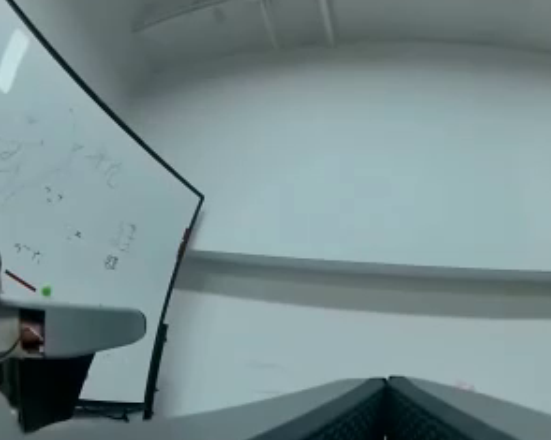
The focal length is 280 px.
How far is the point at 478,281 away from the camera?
88.3cm

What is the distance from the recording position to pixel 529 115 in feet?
3.212

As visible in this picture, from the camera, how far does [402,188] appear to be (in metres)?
1.049

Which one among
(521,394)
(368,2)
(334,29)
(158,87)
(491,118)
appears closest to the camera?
(521,394)

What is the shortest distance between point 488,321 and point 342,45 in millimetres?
1900

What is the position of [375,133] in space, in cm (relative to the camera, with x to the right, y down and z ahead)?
(44.7, -41.5, 124.7)

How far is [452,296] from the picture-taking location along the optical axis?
35.60 inches

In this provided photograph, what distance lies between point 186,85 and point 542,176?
7.816 ft

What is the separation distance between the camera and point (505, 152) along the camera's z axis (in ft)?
3.083

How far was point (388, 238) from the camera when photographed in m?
0.964

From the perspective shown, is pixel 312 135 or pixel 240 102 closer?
pixel 312 135

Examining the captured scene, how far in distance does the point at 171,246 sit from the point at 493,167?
4.505 ft

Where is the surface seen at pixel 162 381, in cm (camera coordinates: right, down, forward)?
(-55.4, 69.8, 123.3)

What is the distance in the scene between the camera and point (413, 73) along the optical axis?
1.393 metres

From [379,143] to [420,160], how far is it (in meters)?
0.213

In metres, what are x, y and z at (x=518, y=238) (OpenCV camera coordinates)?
(0.850, 0.060, 0.754)

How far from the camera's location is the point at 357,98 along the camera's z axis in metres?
1.424

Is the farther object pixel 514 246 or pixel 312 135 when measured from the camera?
pixel 312 135

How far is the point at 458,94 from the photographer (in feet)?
3.940

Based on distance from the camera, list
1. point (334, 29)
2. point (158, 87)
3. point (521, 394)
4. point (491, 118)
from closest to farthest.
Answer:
point (521, 394) < point (491, 118) < point (334, 29) < point (158, 87)

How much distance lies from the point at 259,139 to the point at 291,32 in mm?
982

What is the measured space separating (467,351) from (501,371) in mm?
152

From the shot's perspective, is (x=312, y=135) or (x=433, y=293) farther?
(x=312, y=135)
